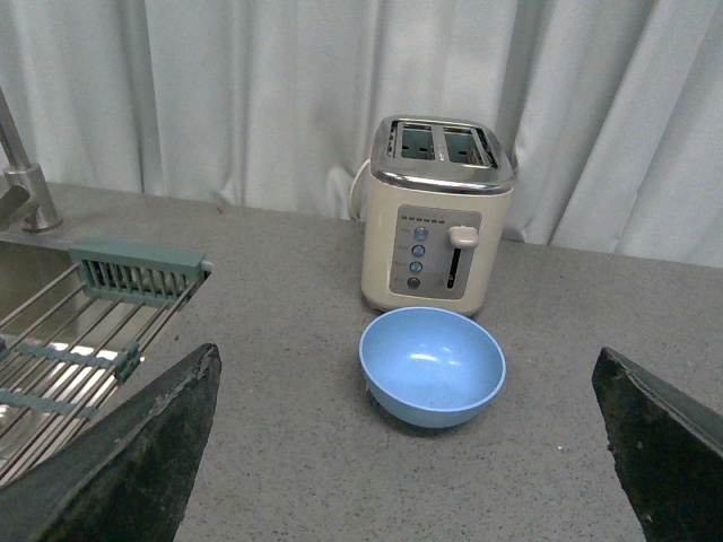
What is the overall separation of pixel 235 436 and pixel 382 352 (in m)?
0.160

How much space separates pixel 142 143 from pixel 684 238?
2.930 ft

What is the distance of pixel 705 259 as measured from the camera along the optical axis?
2.280 ft

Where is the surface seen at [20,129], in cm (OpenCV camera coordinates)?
(-59.2, -25.9, 77.8)

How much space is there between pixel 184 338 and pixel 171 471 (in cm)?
45.3

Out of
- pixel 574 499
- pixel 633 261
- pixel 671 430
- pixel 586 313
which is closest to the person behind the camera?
pixel 671 430

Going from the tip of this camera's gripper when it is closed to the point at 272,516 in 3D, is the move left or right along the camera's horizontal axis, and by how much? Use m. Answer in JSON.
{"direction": "left", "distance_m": 0.077}

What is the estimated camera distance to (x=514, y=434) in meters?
0.417

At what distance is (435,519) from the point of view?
0.346 m

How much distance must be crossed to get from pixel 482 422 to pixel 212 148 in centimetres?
59.9

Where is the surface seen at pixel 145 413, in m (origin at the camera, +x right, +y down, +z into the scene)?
(-0.036, 0.022, 0.074)

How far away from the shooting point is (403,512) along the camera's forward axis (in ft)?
1.150

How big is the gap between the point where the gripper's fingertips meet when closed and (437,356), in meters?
0.389

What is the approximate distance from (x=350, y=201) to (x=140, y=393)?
68.9cm

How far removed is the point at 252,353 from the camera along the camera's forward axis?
19.07 inches

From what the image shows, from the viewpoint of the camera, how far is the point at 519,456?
0.397m

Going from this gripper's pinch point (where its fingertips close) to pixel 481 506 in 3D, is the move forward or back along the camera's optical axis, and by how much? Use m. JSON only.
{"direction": "forward", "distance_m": 0.256}

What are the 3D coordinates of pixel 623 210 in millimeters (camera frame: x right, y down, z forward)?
(386, -99, 660)

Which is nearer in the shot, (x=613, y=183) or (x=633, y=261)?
(x=613, y=183)

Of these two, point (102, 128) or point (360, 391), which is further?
point (102, 128)

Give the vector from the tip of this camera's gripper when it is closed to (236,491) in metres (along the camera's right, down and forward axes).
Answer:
(-0.109, 0.151, 0.254)

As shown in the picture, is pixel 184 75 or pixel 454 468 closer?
pixel 454 468

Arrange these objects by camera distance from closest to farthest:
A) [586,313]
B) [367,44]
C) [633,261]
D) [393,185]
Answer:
[393,185] → [586,313] → [367,44] → [633,261]

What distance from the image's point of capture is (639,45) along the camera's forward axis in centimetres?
53.7

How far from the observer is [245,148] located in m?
0.746

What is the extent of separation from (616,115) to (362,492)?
55.2 cm

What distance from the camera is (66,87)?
720mm
